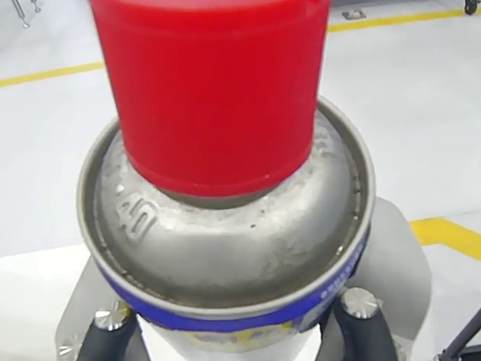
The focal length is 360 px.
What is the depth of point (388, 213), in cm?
10.4
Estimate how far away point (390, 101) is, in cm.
154.8
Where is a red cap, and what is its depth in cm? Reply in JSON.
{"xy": [211, 27], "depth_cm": 4.2}
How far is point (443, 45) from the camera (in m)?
1.819
